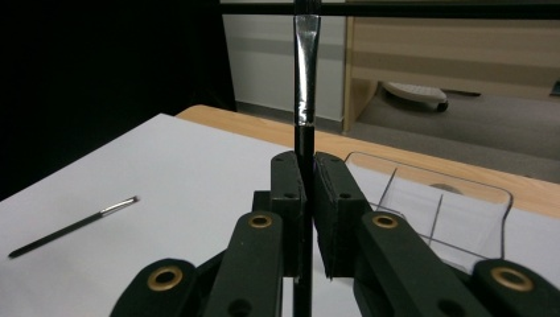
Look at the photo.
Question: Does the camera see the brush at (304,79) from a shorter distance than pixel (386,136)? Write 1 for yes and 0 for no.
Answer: 1

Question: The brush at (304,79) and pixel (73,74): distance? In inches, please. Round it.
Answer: ~55 inches

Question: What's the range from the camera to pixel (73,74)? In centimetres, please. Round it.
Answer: Estimated at 115 centimetres.

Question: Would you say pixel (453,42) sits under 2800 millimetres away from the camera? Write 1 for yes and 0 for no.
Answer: 1

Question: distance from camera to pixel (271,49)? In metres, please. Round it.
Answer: 1.57 metres.

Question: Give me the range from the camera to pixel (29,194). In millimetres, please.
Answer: I'd estimate 427 millimetres.

